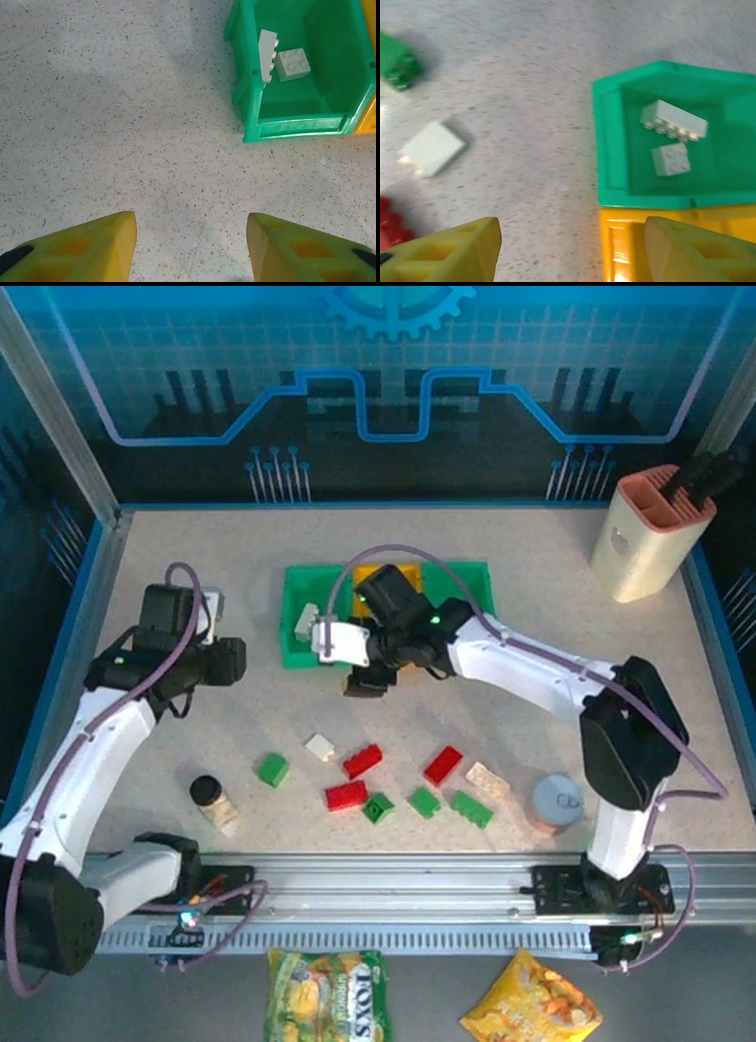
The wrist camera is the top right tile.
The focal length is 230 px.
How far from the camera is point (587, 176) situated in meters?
0.24

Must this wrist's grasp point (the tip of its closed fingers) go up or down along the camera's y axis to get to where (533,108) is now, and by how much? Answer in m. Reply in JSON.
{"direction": "up", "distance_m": 0.069}

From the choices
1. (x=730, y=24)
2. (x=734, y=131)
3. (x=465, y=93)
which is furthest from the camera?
(x=730, y=24)

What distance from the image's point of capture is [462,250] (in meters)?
0.07

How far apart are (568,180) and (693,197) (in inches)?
4.41

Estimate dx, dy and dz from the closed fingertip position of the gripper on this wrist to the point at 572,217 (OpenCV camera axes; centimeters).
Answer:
(0.2, 3.9, 13.5)

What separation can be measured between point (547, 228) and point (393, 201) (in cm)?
13.2

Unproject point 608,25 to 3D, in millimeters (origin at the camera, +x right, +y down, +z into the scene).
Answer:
(48, -142, 276)

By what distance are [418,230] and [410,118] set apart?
0.10 metres

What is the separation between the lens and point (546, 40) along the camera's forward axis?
250 millimetres

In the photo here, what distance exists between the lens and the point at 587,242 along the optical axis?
0.23 meters

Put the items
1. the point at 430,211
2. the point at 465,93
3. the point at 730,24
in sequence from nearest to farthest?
the point at 430,211, the point at 465,93, the point at 730,24

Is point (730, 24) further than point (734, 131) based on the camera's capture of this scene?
Yes

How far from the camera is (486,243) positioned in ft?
0.26

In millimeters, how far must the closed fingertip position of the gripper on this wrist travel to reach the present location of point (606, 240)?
121

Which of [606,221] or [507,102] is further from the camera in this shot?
[507,102]

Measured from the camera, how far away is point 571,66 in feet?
0.83

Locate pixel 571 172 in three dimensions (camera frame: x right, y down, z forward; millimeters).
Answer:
(2, 30, 235)

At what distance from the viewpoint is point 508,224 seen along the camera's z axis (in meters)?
0.21

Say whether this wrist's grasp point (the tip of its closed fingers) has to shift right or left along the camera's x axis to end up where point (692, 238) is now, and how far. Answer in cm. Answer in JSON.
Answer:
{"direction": "right", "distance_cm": 3.7}

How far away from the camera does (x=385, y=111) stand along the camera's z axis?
19.6 centimetres

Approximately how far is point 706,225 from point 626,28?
0.772 feet

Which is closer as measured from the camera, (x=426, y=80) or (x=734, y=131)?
(x=426, y=80)

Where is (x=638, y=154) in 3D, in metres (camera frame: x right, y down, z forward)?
(0.078, 0.013, 0.257)

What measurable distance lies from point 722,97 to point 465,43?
27.8cm

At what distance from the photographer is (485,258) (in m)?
0.08

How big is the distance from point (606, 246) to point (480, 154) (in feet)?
0.46
